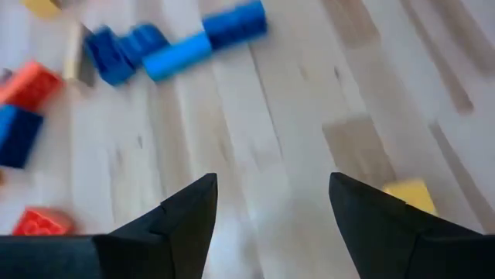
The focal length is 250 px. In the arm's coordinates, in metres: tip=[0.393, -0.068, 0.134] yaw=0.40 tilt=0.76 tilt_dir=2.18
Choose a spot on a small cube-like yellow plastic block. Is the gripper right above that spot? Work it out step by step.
Small cube-like yellow plastic block: at (407, 190)
Going straight down, the gripper lands at: (288, 216)
Gap right in the image ~ 0.094 m
Gap up in the image ~ 0.015 m
Image right, in the arm's axes = (cos(yaw), sin(yaw)) = (cos(0.40), sin(0.40)) = (0.921, 0.389)
Image up, in the arm's axes = (-sin(yaw), cos(yaw)) = (-0.389, 0.921)
Move = gap right * image right + gap up * image up = 0.094 * (0.921, 0.389) + 0.015 * (-0.389, 0.921) = (0.081, 0.050) m
Goal = tip + move = (0.393, -0.068) + (0.081, 0.050) = (0.474, -0.018) m
Length of the move = sqrt(0.081**2 + 0.050**2) = 0.095 m
Lined up (within 0.02 m)? 0.095 >= 0.02, so no
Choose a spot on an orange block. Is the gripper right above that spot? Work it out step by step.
Orange block: at (35, 82)
Going straight down, the gripper lands at: (288, 216)
Gap right in the image ~ -0.271 m
Gap up in the image ~ 0.145 m
Image right, in the arm's axes = (cos(yaw), sin(yaw)) = (cos(0.40), sin(0.40)) = (0.921, 0.389)
Image up, in the arm's axes = (-sin(yaw), cos(yaw)) = (-0.389, 0.921)
Move = gap right * image right + gap up * image up = -0.271 * (0.921, 0.389) + 0.145 * (-0.389, 0.921) = (-0.306, 0.028) m
Goal = tip + move = (0.393, -0.068) + (-0.306, 0.028) = (0.087, -0.040) m
Length of the move = sqrt((-0.306)**2 + 0.028**2) = 0.307 m
Lined up (within 0.02 m)? 0.307 >= 0.02, so no
